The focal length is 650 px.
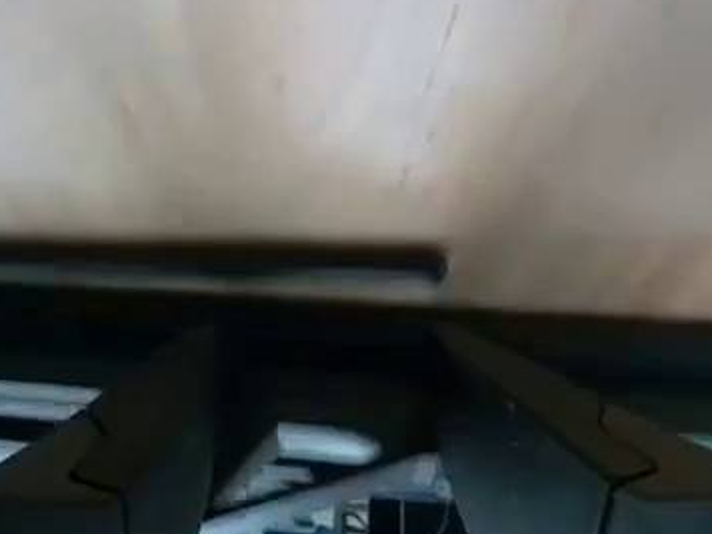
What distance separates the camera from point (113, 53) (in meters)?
0.077

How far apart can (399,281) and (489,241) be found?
0.052 ft

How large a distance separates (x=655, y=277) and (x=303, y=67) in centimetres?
7.2

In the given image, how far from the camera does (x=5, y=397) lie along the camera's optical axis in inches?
4.43

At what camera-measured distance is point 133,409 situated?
0.073 meters

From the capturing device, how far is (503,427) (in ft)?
0.290

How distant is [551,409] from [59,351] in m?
0.084

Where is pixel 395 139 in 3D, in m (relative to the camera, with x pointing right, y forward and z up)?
(0.005, 0.089, 0.017)

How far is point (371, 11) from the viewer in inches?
2.78

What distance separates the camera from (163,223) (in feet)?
0.354

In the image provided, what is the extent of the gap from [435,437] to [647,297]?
45 mm

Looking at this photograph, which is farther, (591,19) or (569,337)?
(569,337)

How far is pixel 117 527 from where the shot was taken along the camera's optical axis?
0.055 meters

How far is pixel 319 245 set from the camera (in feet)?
0.363

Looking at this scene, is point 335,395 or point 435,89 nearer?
point 435,89

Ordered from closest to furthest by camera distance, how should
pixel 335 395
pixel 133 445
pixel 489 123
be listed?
pixel 133 445, pixel 489 123, pixel 335 395

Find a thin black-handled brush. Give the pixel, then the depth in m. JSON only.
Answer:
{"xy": [141, 257], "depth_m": 0.114}

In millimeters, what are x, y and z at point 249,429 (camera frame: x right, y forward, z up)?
(-18, 106, -26)
